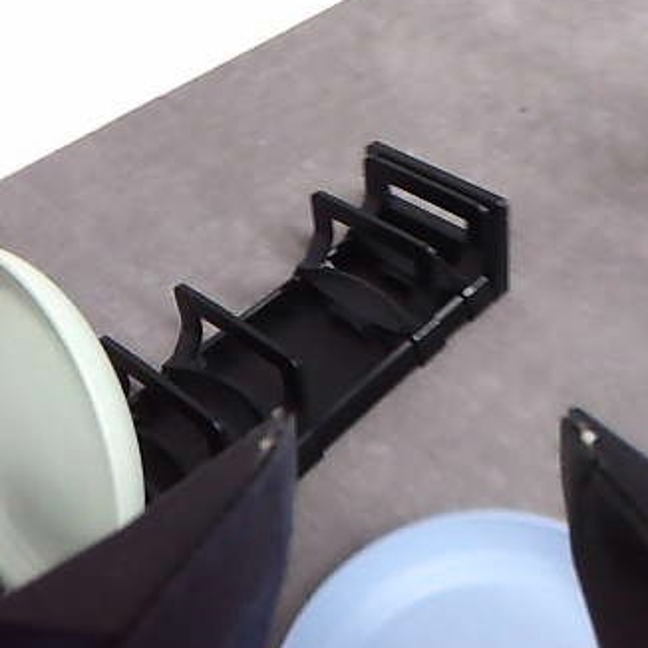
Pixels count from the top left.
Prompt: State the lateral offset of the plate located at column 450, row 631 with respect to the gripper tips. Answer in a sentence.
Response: Lining my fingers up with the plate located at column 450, row 631 takes a sideways move of 0.010 m to the right.

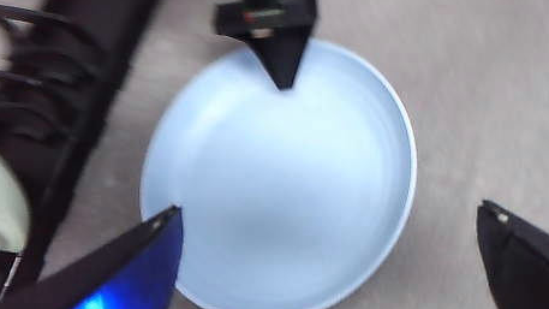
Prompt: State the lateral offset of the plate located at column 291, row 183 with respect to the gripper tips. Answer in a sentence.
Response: Lining my fingers up with the plate located at column 291, row 183 takes a sideways move of 0.029 m to the left.

